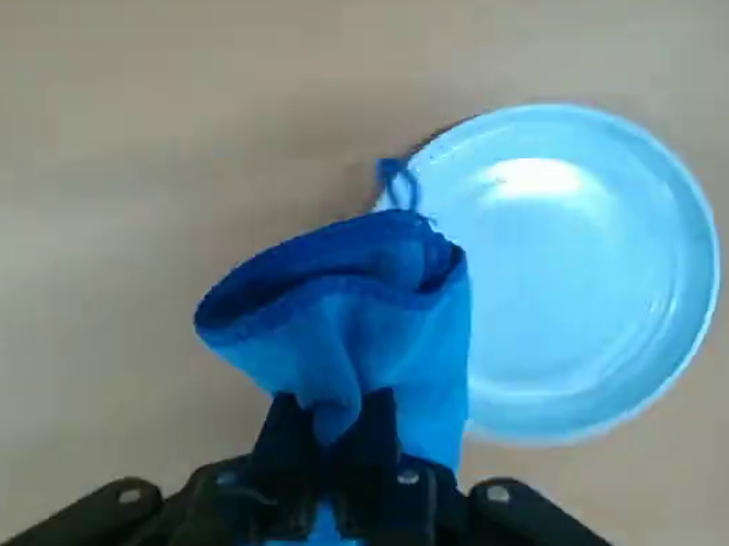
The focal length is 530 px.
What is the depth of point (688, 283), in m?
0.295
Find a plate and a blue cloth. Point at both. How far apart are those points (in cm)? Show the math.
Plate: at (580, 221), depth ≈ 30.3 cm
Blue cloth: at (351, 310), depth ≈ 13.1 cm
Offset across the image ≈ 13.0 cm
Depth offset = 30.3 - 13.1 = 17.2 cm
Distance = √(offset across the image² + depth offset²) = √(13.0² + 17.2²) = 21.6 cm
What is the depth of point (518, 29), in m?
0.289
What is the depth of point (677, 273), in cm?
29.8
